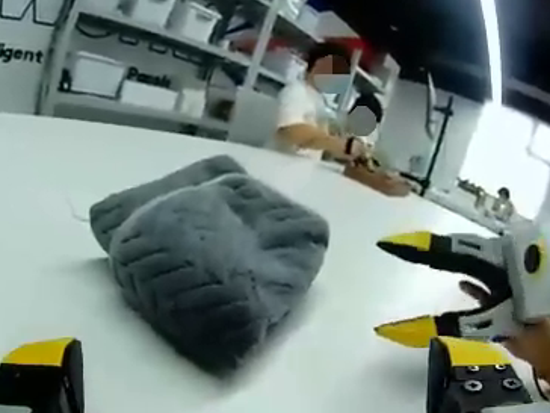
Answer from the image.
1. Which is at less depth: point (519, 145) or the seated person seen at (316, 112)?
Closer: the seated person seen at (316, 112)
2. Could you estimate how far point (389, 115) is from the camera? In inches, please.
Estimated at 210.5 inches.
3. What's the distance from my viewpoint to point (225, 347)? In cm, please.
Its depth is about 17.3 centimeters.
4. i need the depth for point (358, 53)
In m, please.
3.491 meters from the camera.
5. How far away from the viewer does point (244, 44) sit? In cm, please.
It's roughly 281.4 centimeters from the lens.
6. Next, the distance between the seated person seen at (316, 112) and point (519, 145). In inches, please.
I'd say 189.0 inches.
